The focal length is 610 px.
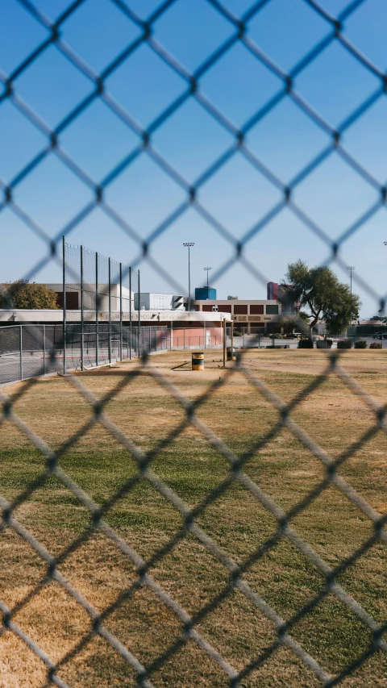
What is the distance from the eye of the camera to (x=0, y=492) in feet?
21.2

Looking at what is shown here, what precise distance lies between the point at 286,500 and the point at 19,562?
2791mm

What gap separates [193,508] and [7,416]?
4.18 metres

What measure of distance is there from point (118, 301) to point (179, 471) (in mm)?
20929

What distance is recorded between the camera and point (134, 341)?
98.7 ft

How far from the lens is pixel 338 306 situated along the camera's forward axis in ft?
9.95

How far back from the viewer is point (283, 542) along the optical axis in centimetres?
531

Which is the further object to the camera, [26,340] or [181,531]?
[26,340]

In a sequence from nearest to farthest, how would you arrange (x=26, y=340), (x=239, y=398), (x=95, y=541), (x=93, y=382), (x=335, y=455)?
(x=95, y=541) → (x=335, y=455) → (x=239, y=398) → (x=93, y=382) → (x=26, y=340)

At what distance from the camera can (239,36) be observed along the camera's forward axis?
142 cm

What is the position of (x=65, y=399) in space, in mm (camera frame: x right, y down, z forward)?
(-2958, 1288, 14172)

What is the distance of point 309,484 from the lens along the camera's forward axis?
698 centimetres

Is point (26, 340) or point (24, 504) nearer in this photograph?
point (24, 504)

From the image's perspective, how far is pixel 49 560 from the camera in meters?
2.09

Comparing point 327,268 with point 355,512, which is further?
point 355,512

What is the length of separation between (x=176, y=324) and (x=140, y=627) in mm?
43386

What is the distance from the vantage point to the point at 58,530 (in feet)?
17.9

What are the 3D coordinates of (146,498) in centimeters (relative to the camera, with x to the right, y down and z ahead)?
(-50, 164, 648)

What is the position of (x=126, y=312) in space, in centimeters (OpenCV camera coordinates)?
(-331, -156, 3044)

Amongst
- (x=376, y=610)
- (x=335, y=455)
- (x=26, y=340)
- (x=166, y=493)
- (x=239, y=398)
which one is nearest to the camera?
(x=166, y=493)

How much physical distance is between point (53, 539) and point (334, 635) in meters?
2.51

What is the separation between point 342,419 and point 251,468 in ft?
14.2

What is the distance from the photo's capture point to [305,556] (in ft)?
16.3
